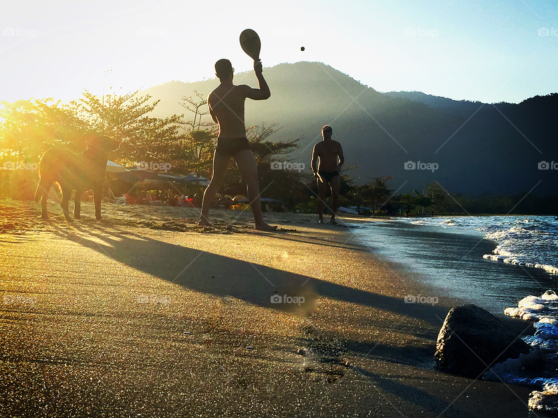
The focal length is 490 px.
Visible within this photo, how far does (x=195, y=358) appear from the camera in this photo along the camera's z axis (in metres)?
1.71

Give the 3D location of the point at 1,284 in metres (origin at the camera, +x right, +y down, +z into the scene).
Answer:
(-1.48, 0.40, 2.62)

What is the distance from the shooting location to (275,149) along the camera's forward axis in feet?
138

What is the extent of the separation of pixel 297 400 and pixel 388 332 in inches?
35.7

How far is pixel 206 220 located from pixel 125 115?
31.9m

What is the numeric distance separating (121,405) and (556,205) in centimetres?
3874

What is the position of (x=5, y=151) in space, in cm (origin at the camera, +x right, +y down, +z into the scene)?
(-1849, -390, 3320)

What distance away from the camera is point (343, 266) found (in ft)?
14.0

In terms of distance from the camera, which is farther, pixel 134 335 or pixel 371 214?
pixel 371 214

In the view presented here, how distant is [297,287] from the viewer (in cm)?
319

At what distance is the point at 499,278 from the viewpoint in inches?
162

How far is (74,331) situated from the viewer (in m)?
1.92

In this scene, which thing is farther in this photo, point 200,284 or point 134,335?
point 200,284

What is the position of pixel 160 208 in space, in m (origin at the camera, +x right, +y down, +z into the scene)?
(-3.25, -0.01, 13.55)

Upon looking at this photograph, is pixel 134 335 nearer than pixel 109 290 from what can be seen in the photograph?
Yes

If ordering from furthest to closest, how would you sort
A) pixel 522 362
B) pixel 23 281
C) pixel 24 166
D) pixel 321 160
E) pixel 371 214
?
pixel 371 214 → pixel 24 166 → pixel 321 160 → pixel 23 281 → pixel 522 362

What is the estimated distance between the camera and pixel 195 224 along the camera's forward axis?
27.9 feet

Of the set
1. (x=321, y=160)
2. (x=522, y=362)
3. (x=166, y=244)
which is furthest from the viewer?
(x=321, y=160)

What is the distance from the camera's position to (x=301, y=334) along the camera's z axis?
6.99ft

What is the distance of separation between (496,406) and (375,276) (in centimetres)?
234

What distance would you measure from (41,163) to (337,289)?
20.2 feet

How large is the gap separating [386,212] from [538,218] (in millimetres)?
29034

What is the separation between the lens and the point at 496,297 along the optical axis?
326 centimetres
